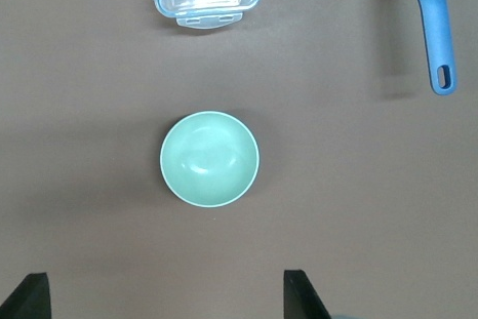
Input: Is the gripper pointing at the green bowl at (210, 159) tightly enough, meaning within 3cm? Answer yes or no.
Output: No.
Input: How much does the wrist need to advance for the fingertips to be even with the green bowl at (210, 159)?
Output: Approximately 42.8cm.
